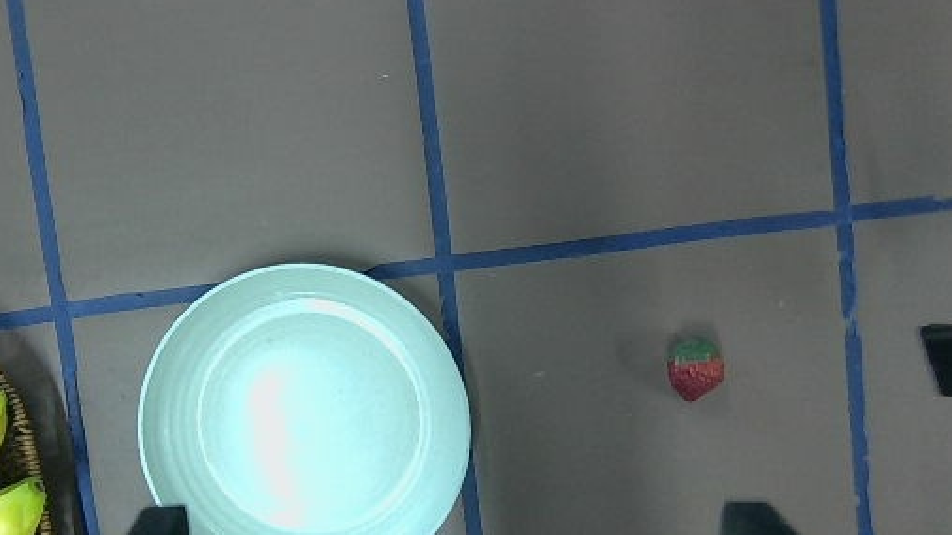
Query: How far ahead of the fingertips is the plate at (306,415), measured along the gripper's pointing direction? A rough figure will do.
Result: 0.36 metres more.
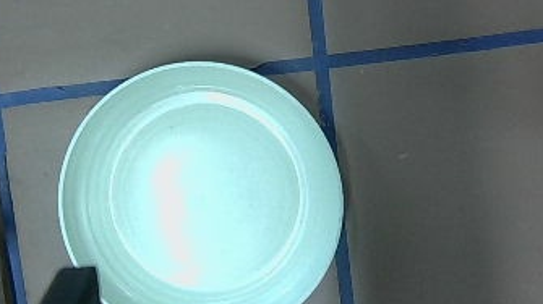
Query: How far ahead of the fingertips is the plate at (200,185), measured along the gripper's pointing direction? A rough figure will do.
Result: 0.36 metres more.
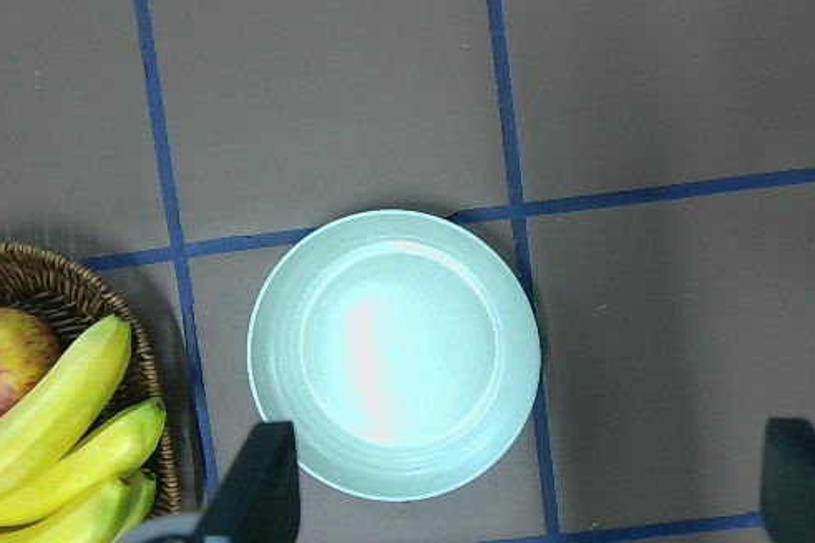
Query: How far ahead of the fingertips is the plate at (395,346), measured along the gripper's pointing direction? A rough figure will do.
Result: 0.36 metres more.
